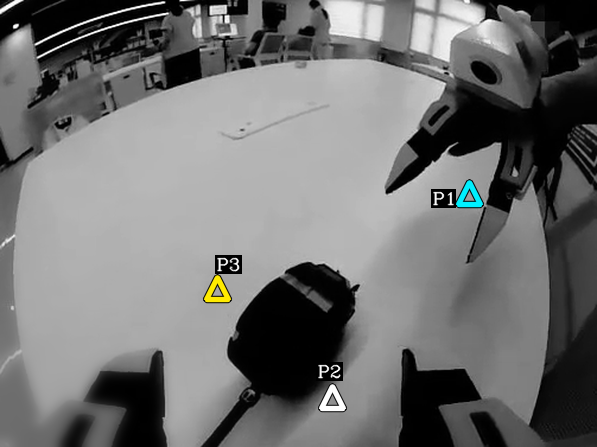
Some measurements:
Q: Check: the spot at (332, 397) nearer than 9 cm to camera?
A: No.
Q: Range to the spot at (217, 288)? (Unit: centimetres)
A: Depth: 22.2 cm.
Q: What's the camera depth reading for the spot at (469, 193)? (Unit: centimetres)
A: It's 36.1 cm away.
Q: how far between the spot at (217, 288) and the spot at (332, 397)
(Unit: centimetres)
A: That's roughly 14.0 cm.
